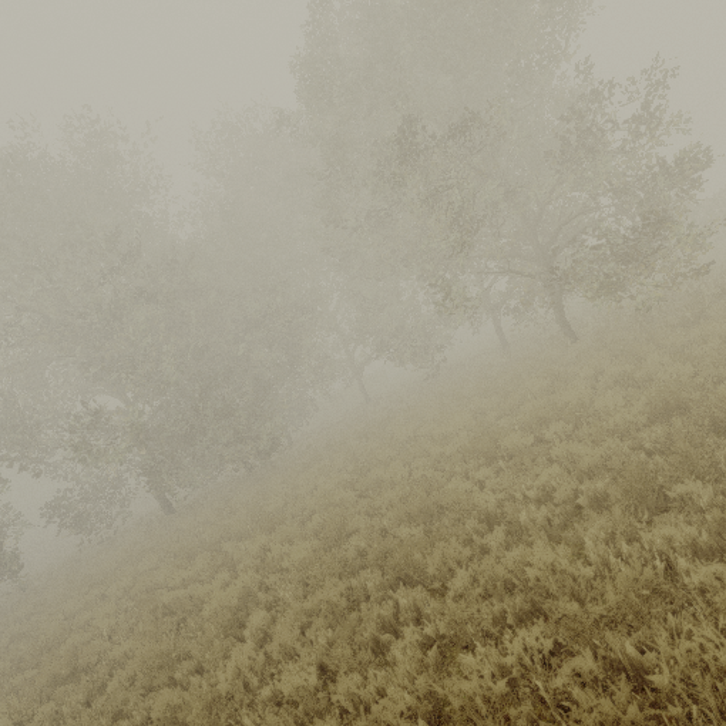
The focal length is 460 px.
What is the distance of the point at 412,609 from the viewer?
5.44m

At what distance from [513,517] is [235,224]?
20.4m

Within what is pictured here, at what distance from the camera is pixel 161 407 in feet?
73.4

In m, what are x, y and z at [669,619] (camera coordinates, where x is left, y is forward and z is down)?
(-2.42, 3.60, 2.04)

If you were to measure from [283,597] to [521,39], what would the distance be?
15179mm

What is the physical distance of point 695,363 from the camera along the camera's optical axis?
8386 millimetres

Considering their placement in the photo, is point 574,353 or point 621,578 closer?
point 621,578

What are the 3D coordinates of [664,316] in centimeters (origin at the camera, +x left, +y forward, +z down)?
(-887, 1383, -132)

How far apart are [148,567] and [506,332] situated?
25.4 meters

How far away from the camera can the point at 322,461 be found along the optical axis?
17.1 m

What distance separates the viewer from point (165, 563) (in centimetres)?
1257

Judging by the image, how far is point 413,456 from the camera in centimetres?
1170

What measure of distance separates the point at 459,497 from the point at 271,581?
354 centimetres

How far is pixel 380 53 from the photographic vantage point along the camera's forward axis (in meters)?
15.9

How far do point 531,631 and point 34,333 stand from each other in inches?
744

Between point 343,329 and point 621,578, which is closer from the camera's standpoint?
point 621,578

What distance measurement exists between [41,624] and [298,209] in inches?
736

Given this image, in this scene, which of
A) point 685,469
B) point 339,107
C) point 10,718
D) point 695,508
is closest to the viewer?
point 695,508

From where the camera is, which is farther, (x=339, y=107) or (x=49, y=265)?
(x=49, y=265)

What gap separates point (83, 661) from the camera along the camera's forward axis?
826 cm

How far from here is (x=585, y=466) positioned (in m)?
6.66

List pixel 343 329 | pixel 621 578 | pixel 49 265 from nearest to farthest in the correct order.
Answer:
pixel 621 578, pixel 49 265, pixel 343 329

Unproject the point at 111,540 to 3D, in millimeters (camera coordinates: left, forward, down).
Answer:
(12775, 22353, 9043)
